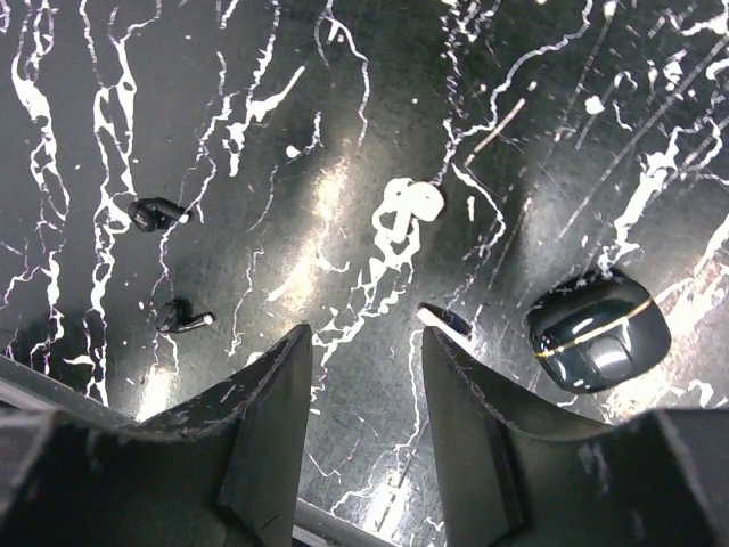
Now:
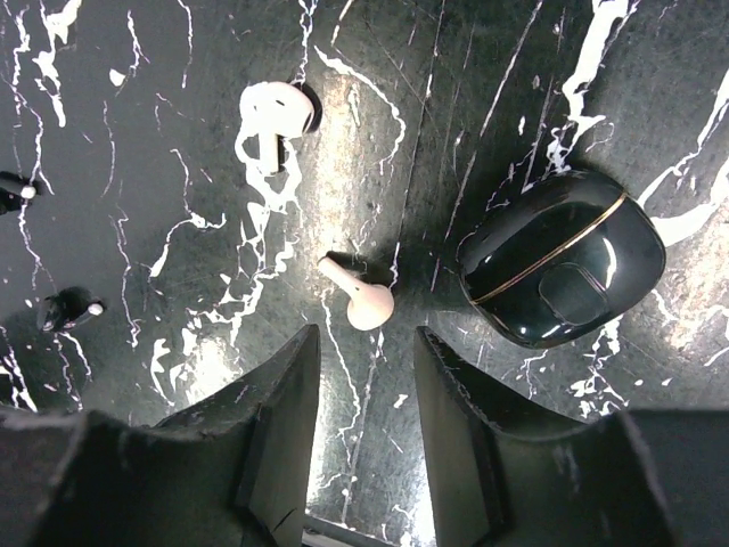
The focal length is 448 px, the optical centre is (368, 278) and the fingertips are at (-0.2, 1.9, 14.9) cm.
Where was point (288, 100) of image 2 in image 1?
[430, 195]
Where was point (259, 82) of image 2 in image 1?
[405, 177]
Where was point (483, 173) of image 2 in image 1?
[553, 267]
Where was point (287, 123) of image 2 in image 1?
[424, 209]
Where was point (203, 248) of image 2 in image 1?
[321, 286]
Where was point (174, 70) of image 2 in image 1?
[341, 156]
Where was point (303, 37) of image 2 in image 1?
[446, 156]
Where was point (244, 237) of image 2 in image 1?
[359, 282]
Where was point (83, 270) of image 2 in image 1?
[206, 286]
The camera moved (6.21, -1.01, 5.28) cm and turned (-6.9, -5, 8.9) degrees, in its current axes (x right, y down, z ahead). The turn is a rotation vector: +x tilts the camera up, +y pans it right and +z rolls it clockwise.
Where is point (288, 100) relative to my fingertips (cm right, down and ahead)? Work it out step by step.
Same point in image 1: (430, 195)
Lens distortion: small
Without the rotation = (430, 195) rotated by (6.9, 5, -8.9) degrees = (454, 124)
Disparity in x = 454 - 288 = 166 px
Pixels from centre = 454 - 368 = 86 px
Depth = (focal length × move right - pixels from centre × move ahead) / disparity = (448 × 6.21 - 86 × 5.28) / 166 = (2782.08 - 454.08) / 166 = 2328 / 166 = 14.0 cm
Right of the camera = (x - centre x) × depth / focal length = (288 - 368) × 14.0 / 448 = -2.5 cm
Down from the camera = (y - centre y) × depth / focal length = (100 - 278) × 14.0 / 448 = -5.6 cm
From the fingertips = (right, down, depth) - fingertips = (-2.5, -5.6, 14.0) - (-0.2, 1.9, 14.9) = (-2.3, -7.5, -0.9) cm
Would the fingertips close on that exact spot? no
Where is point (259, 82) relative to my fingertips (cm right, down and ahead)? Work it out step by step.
Same point in image 1: (405, 177)
Lens distortion: small
Without the rotation = (405, 177) rotated by (6.9, 5, -8.9) degrees = (425, 109)
Disparity in x = 425 - 259 = 166 px
Pixels from centre = 425 - 368 = 57 px
Depth = (focal length × move right - pixels from centre × move ahead) / disparity = (448 × 6.21 - 57 × 5.28) / 166 = (2782.08 - 300.96) / 166 = 2481.12 / 166 = 14.9 cm
Right of the camera = (x - centre x) × depth / focal length = (259 - 368) × 14.9 / 448 = -3.6 cm
Down from the camera = (y - centre y) × depth / focal length = (82 - 278) × 14.9 / 448 = -6.5 cm
From the fingertips = (right, down, depth) - fingertips = (-3.6, -6.5, 14.9) - (-0.2, 1.9, 14.9) = (-3.4, -8.4, 0.0) cm
Would the fingertips close on that exact spot? no
